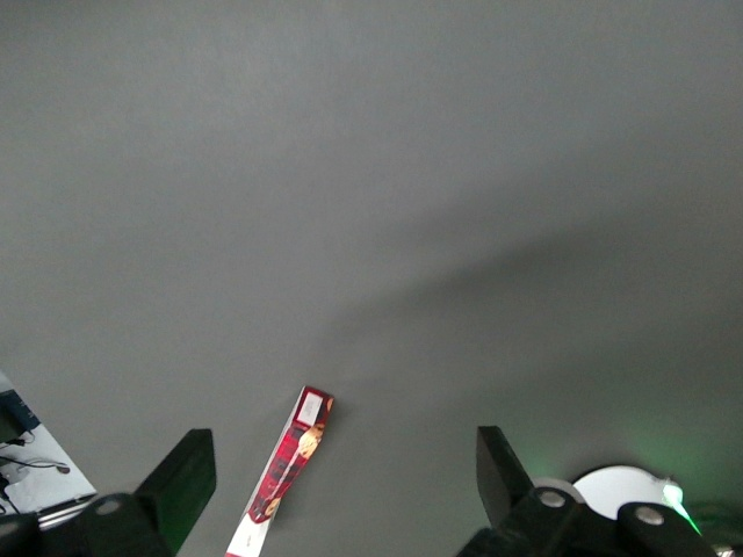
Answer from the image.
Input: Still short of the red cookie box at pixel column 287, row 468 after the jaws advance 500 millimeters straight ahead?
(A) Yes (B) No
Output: (B) No
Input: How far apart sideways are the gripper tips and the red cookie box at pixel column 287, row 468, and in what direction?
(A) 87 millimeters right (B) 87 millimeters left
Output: (B) 87 millimeters left
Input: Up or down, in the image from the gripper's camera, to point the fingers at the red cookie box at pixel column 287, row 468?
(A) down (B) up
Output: (A) down
